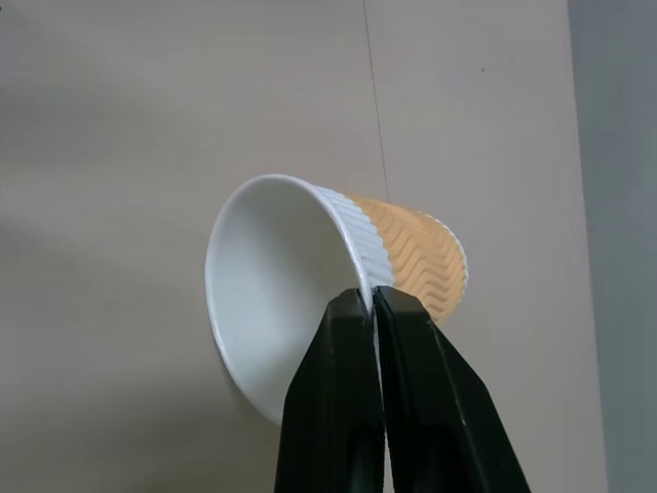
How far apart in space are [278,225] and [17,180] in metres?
0.07

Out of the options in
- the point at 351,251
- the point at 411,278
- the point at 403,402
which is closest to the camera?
the point at 403,402

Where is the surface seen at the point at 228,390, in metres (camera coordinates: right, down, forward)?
(-0.035, 0.053, 0.149)

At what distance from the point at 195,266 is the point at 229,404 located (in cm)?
5.3

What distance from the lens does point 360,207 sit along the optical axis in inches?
4.67

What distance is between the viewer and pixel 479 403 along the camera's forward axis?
64 mm

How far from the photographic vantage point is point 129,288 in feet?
0.42

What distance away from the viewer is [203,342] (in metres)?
0.14

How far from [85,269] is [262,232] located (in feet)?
0.18

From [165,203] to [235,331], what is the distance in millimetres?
49

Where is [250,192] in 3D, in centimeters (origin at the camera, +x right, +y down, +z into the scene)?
(-2.4, -1.8, 13.1)

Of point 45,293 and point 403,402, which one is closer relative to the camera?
point 403,402

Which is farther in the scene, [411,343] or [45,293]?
[45,293]

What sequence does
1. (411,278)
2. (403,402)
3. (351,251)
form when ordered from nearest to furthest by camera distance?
(403,402)
(351,251)
(411,278)

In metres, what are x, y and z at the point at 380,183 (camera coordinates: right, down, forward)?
(0.032, -0.037, 0.232)

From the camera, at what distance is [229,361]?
0.469 feet

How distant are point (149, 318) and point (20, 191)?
0.05 m

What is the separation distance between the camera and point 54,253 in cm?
11.4

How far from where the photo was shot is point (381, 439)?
0.204 feet

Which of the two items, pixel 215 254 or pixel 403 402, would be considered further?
pixel 215 254

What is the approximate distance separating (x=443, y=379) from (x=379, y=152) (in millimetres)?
184

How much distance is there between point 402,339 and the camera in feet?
0.24

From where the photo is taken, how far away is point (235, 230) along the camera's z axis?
0.14 metres
